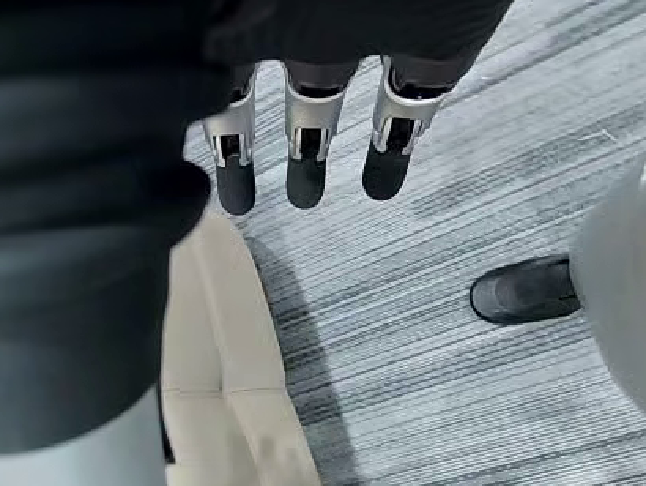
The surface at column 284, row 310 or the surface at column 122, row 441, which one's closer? surface at column 122, row 441
